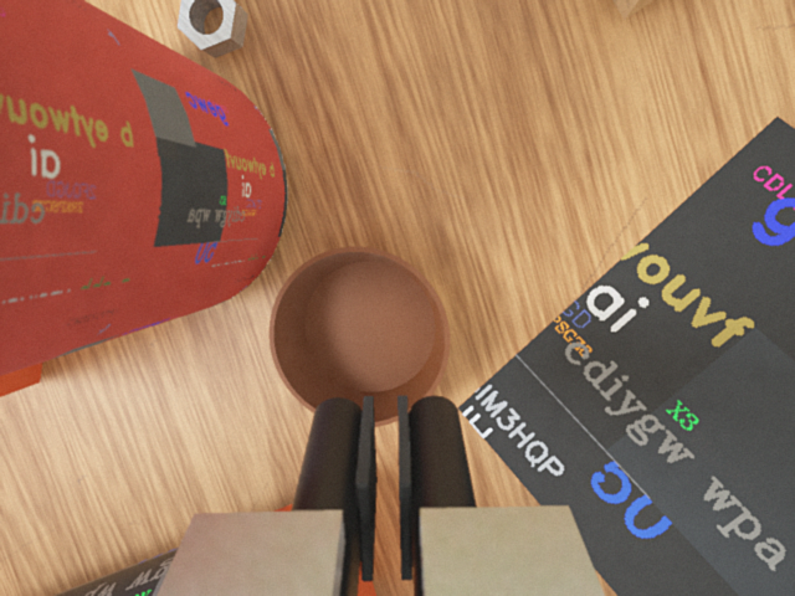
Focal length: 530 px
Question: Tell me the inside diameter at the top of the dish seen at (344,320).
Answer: about 4.8 cm

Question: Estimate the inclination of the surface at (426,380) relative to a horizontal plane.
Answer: about 76 degrees

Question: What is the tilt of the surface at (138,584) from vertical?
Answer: about 10 degrees

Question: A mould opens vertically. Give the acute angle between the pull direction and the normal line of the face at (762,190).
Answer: about 18 degrees

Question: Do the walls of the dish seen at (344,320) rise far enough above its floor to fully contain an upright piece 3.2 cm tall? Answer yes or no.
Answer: no

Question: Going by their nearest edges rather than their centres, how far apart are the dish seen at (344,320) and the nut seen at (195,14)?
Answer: about 6.6 cm

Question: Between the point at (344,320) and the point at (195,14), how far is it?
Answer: about 9.8 cm

